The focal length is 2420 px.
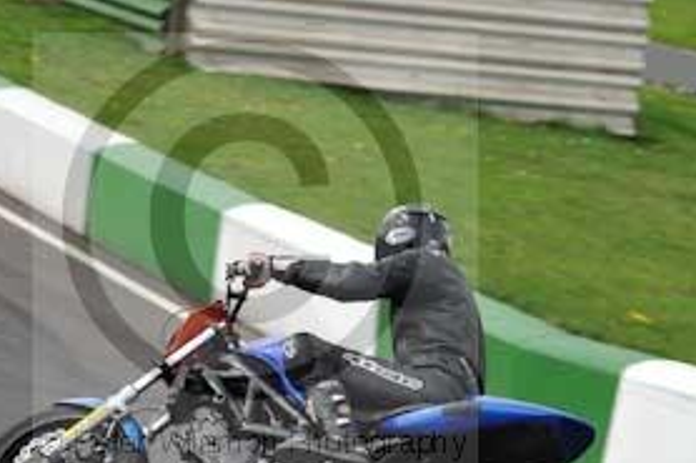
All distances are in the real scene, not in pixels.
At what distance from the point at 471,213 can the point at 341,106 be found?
14.5ft

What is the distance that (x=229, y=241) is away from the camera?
43.6 ft

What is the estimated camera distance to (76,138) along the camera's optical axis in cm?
1483

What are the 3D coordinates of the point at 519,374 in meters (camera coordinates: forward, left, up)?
(11.21, -0.79, -0.66)

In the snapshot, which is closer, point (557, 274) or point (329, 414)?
point (329, 414)

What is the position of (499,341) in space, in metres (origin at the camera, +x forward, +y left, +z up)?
(11.29, -0.70, -0.51)

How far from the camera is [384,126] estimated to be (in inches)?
768

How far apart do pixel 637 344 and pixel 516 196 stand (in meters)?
4.38

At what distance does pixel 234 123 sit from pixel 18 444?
9943 mm

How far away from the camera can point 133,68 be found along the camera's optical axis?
66.2 feet

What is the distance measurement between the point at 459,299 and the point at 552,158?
10833 millimetres

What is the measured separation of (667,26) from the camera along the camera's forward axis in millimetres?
34731

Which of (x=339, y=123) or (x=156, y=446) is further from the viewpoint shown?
(x=339, y=123)

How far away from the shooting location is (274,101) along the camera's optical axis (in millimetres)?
19425

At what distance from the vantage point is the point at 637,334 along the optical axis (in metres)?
12.8

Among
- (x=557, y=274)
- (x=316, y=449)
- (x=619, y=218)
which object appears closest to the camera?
(x=316, y=449)

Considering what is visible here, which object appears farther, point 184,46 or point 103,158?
point 184,46

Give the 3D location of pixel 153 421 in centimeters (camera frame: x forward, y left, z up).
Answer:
(848, 68, -67)

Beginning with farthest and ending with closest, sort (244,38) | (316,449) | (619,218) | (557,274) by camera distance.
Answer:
(244,38) → (619,218) → (557,274) → (316,449)

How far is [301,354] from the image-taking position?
826 cm

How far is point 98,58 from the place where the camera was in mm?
20653

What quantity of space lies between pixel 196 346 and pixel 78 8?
15.6m

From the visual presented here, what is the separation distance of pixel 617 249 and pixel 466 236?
3.48 ft
